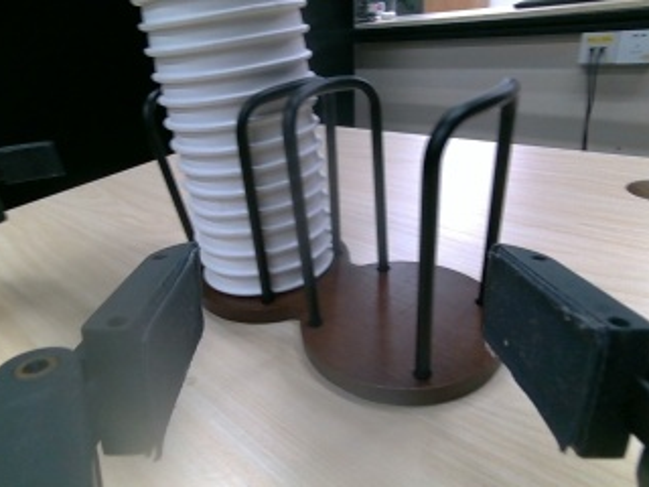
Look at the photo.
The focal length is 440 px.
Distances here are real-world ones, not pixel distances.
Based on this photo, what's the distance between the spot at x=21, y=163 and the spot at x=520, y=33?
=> Around 1083 millimetres.
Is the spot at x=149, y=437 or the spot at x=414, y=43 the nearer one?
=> The spot at x=149, y=437.
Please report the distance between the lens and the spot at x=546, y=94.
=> Around 1383 millimetres.
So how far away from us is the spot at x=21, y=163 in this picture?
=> Around 280 millimetres.
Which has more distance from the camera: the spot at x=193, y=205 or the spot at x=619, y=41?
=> The spot at x=619, y=41.
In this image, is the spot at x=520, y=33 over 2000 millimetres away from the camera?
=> No.
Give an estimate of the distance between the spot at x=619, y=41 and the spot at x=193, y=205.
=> Around 1381 millimetres.
